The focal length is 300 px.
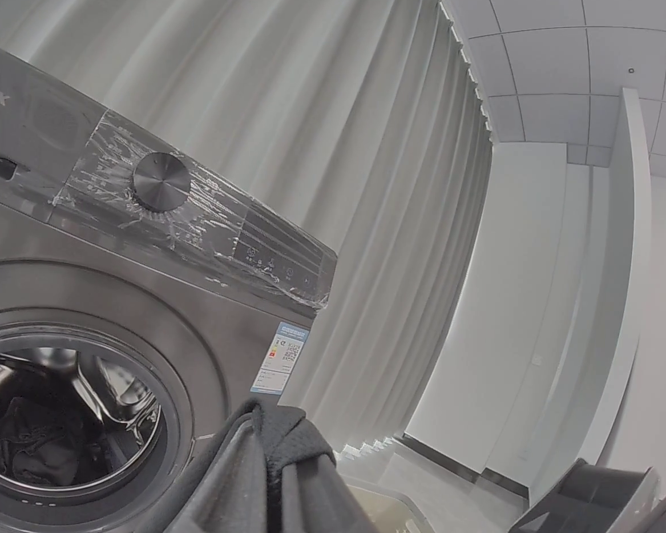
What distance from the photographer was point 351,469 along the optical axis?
58.13 inches

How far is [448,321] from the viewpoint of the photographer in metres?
2.42

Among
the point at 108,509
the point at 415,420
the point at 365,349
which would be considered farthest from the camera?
the point at 415,420

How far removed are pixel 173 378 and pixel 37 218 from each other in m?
0.23

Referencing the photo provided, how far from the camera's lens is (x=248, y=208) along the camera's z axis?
337 mm

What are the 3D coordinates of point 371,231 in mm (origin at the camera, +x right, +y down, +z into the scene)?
(167, -148, 1299)

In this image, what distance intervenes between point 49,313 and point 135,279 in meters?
0.09

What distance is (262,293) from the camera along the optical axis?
1.198 ft

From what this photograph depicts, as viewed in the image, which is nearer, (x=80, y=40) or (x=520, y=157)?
(x=80, y=40)

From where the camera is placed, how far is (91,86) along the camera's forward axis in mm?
447

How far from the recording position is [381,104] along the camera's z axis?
3.942 ft

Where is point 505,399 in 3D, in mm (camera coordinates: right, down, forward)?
(1354, 989, 2069)

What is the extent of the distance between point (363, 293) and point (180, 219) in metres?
1.13

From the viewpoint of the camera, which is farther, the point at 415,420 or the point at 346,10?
the point at 415,420

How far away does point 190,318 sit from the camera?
0.30 metres

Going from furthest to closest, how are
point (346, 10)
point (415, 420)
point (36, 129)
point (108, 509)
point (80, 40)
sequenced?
point (415, 420)
point (346, 10)
point (80, 40)
point (108, 509)
point (36, 129)

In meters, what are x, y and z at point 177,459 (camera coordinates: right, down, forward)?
(-0.200, 0.268, 0.323)

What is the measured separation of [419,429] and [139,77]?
278.9 centimetres

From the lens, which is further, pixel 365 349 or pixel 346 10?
pixel 365 349

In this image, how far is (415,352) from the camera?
6.558ft

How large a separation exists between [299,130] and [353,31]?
56.0cm

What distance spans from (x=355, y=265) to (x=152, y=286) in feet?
3.40

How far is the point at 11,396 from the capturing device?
31.6 centimetres
